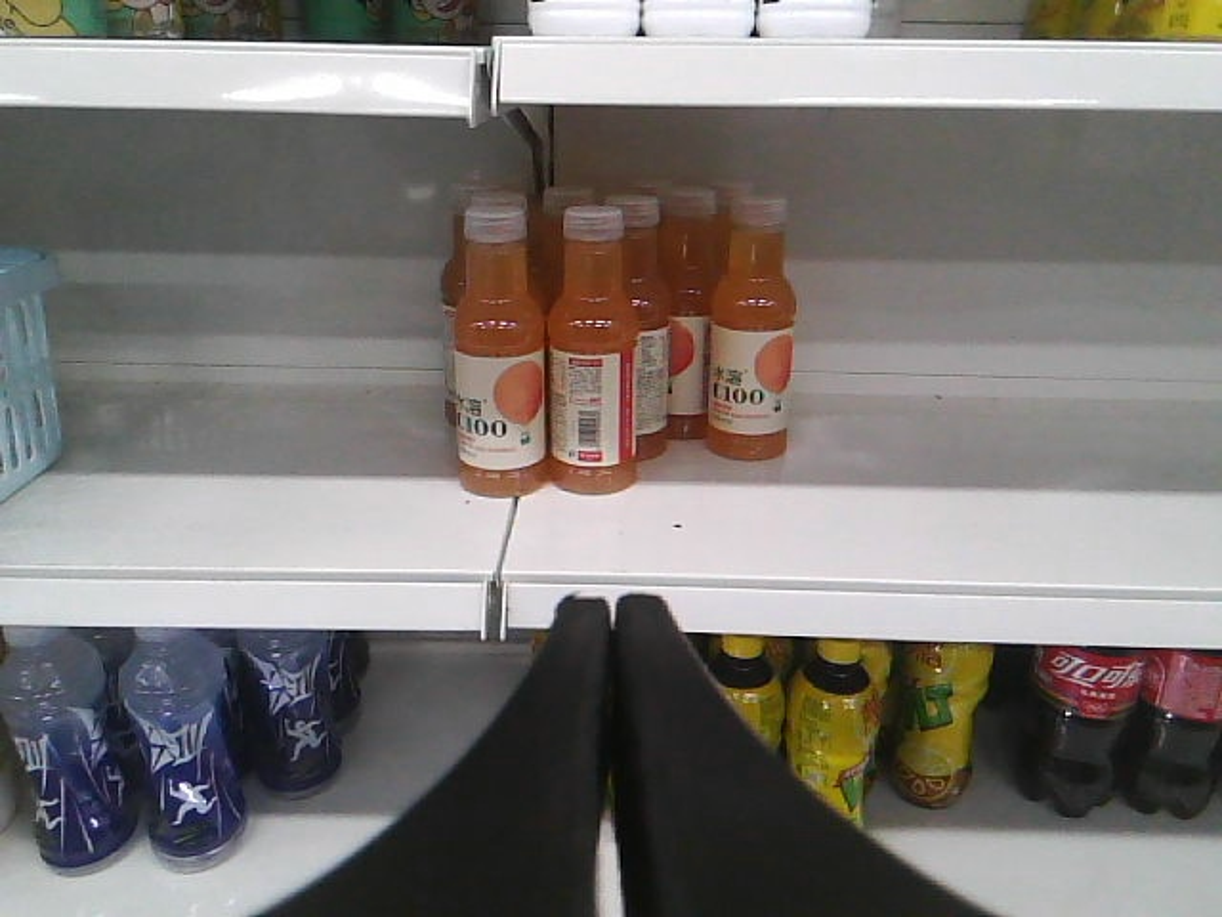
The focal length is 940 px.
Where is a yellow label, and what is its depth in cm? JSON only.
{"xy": [829, 730], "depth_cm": 67.5}
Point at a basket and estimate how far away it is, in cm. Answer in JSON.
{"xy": [31, 440], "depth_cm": 67.0}
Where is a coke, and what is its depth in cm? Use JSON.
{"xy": [1083, 686], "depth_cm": 74.1}
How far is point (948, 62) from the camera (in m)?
0.446
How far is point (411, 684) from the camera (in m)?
0.942
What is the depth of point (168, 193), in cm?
83.2
